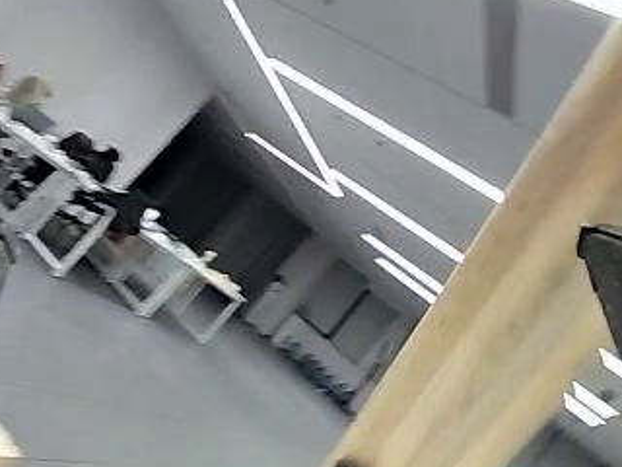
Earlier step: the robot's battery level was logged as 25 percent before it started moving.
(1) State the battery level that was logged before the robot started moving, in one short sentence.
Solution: The battery level was logged as 25 percent.
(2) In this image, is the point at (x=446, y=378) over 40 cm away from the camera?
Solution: nope
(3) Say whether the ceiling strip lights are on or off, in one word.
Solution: On
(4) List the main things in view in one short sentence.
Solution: In view are white-framed desks with items on them, strip lights on the ceiling, a grey floor, a dark wall area and a pale wooden surface up close.
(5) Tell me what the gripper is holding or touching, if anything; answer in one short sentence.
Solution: No gripper fingers can be clearly seen, so I can't tell whether it is holding or touching anything.
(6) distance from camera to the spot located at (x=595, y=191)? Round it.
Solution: 19 cm
